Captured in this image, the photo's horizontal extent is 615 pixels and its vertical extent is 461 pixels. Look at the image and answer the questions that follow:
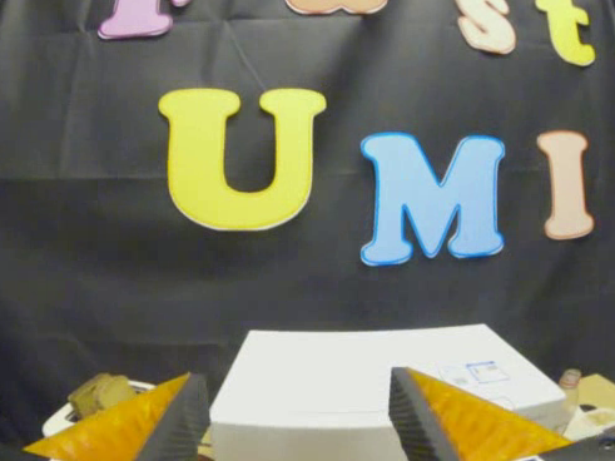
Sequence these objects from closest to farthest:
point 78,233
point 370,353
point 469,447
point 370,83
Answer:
point 469,447 < point 370,353 < point 78,233 < point 370,83

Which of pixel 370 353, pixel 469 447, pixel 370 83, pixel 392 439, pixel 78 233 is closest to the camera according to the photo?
pixel 469 447

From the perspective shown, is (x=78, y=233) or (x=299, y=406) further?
(x=78, y=233)

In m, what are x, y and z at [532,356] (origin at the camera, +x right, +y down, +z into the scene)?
(0.588, 0.387, 0.886)

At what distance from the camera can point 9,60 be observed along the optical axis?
0.676m

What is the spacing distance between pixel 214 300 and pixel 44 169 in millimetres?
482

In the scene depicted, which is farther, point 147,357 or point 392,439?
point 147,357

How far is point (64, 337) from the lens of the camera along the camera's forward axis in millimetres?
735

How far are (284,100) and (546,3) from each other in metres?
0.950

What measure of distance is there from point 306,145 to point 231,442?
2.077 feet

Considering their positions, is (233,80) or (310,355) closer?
(310,355)

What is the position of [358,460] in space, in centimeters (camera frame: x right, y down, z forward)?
(6.1, 30.7, 39.5)

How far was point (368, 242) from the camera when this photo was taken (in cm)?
83.2

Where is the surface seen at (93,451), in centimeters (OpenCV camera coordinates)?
(-5.8, 7.1, 8.3)

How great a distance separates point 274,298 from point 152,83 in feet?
1.927

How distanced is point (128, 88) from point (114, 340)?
62.0 cm

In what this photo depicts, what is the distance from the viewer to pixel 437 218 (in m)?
0.846

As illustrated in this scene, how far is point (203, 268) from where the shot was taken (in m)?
0.786

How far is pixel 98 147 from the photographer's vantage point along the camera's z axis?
0.740 m

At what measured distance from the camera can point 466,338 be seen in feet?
2.018

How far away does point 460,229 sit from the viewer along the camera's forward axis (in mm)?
855

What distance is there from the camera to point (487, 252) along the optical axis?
0.867 meters

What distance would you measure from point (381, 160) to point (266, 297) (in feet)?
1.320
